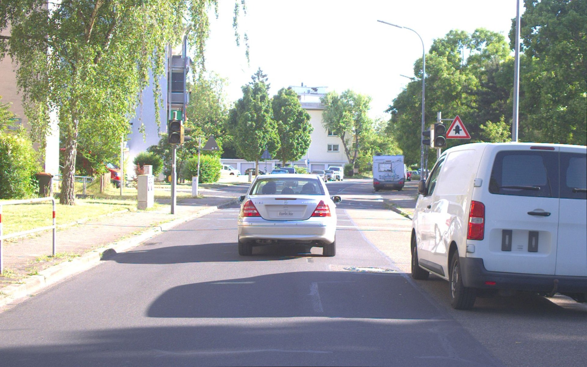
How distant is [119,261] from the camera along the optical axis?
17590mm

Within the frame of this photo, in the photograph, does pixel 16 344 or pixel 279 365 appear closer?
pixel 279 365

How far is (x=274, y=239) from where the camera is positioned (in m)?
16.8

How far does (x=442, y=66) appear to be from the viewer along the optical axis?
74.3 meters

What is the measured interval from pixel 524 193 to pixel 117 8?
2134 centimetres

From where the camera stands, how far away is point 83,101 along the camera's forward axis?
29.9 m

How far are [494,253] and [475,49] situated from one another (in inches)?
2683

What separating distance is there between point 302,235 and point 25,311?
21.0 feet

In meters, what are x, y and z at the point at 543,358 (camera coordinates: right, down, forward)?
(2.13, 1.50, 8.86)

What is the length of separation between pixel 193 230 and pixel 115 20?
1017 centimetres

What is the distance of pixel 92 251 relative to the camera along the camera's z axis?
59.2 feet

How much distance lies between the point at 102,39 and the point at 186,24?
2734 millimetres

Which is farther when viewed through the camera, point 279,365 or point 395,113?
point 395,113

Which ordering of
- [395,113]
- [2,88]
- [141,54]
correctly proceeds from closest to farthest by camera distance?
[141,54], [2,88], [395,113]

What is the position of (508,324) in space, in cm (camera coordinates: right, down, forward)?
(221, 147, 1066)

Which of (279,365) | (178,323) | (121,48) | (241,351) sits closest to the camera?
(279,365)

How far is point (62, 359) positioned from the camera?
8.34m

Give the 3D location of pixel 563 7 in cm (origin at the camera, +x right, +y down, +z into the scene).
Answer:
(1221, -769, 4700)

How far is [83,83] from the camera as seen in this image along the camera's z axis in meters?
29.6

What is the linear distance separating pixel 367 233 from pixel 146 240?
6.12 metres

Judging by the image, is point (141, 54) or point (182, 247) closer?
point (182, 247)

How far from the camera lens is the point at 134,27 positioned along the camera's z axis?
30619mm

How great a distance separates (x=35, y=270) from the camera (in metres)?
14.4
